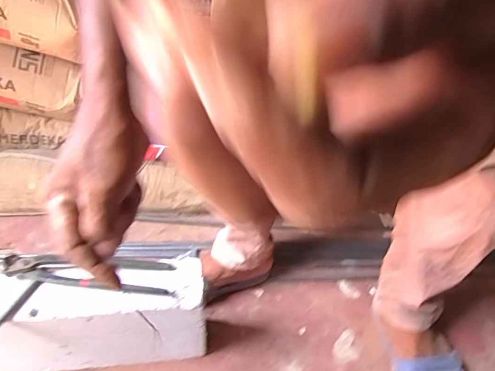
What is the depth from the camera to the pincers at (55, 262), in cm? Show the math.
Opposite edges: (6, 256), (170, 271)
Physical size parallel to the image plane ≈ 22.6 cm
Size in the image = √((170 − 6)² + (271 − 256)²) = 165 px
Focal length ≈ 360 px
Depth = focal length × physical size / size in the image = 360 × 22.6 / 165 = 49.3 cm
